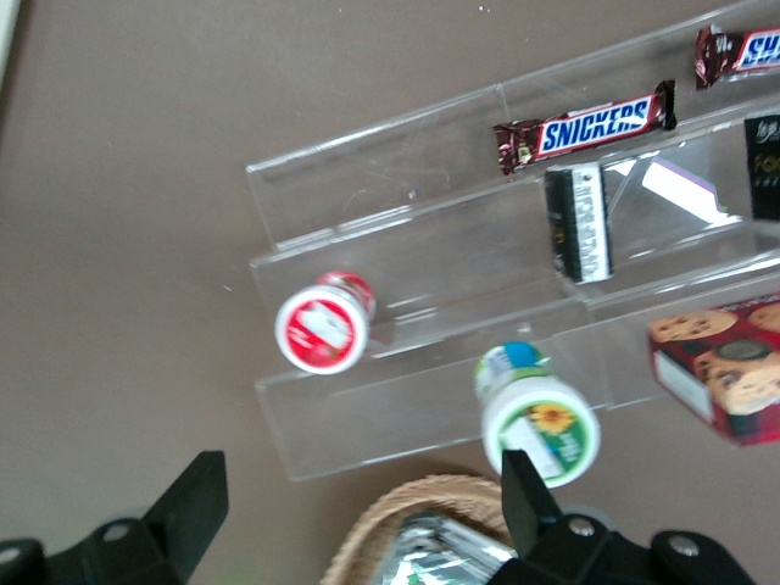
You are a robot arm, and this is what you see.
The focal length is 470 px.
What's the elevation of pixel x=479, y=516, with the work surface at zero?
3.7 centimeters.
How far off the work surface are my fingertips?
30.9 centimeters.
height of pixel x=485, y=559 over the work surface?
7.7 centimeters.
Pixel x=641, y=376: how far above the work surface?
15.0 centimeters.
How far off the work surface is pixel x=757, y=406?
23.1 centimeters.
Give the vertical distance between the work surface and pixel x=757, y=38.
5.3 centimeters.
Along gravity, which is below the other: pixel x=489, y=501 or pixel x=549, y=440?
Pixel x=489, y=501.
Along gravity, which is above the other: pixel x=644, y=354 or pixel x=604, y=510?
Pixel x=644, y=354.
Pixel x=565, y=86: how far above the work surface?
0.0 centimeters.
